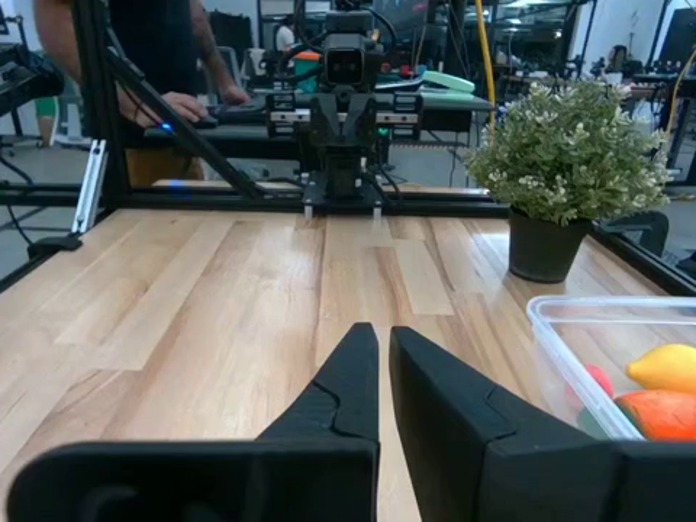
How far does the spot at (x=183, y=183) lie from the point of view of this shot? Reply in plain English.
The spot at (x=183, y=183) has a depth from the camera of 834 millimetres.
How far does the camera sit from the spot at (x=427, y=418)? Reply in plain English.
The distance between the lens and the spot at (x=427, y=418) is 75 millimetres.
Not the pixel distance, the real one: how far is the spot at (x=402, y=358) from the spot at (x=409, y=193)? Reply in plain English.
In the real scene, the spot at (x=402, y=358) and the spot at (x=409, y=193) are separated by 730 millimetres, point to point.
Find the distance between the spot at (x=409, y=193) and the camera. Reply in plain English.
The estimated depth of the spot at (x=409, y=193) from the camera is 804 millimetres.
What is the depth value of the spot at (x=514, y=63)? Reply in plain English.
Seen from the camera, the spot at (x=514, y=63) lies at a depth of 4613 millimetres.
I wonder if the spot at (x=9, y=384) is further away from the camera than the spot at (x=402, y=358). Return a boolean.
True
